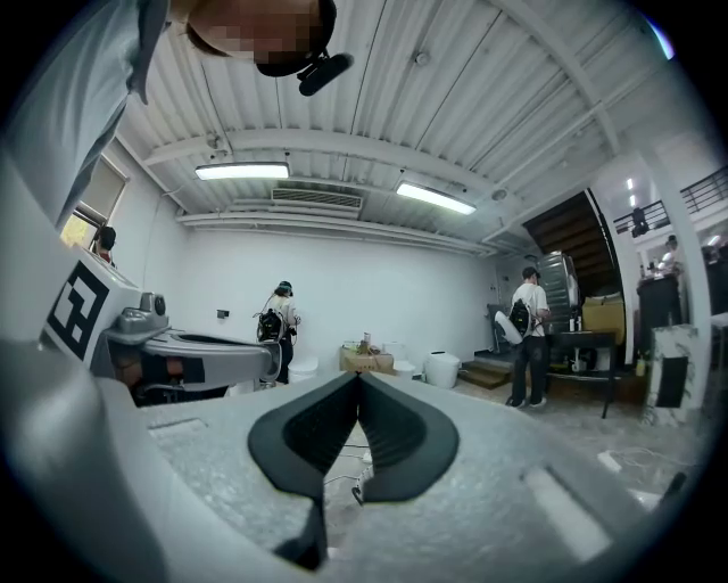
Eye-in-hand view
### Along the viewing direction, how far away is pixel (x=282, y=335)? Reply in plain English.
Pixel (x=282, y=335) lies at roughly 1875 mm from the camera.

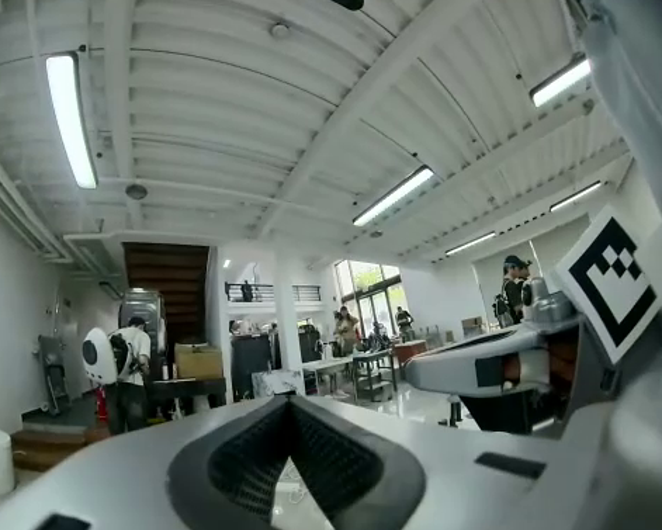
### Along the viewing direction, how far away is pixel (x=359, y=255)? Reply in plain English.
Pixel (x=359, y=255) lies at roughly 4489 mm from the camera.

